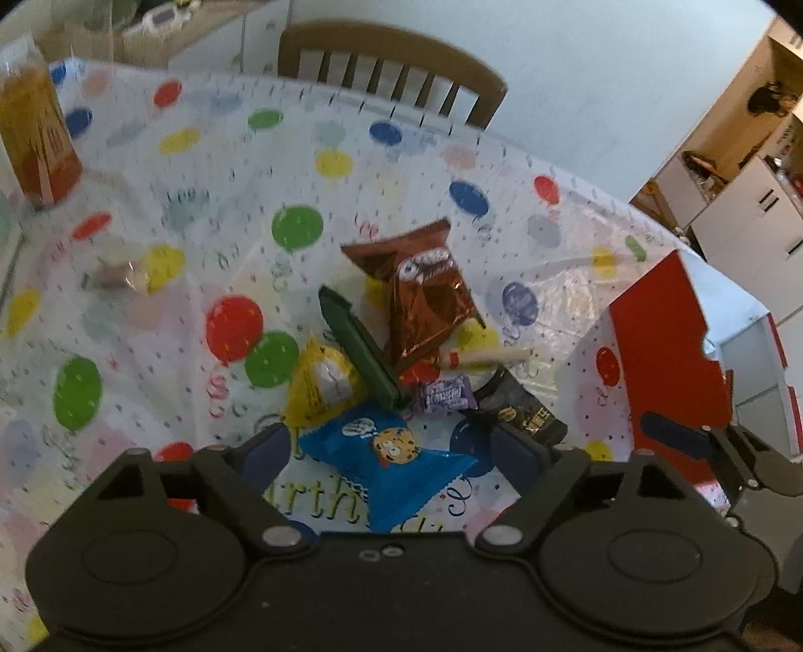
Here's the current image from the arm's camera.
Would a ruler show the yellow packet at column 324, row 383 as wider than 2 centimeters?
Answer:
Yes
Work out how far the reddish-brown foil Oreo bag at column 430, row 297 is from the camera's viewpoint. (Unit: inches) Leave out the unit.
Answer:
9.4
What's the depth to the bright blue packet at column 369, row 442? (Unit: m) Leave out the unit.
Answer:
0.186
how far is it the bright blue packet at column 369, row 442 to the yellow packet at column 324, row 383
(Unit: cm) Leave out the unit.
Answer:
3.9
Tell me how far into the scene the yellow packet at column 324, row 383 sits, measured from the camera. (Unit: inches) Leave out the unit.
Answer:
7.7
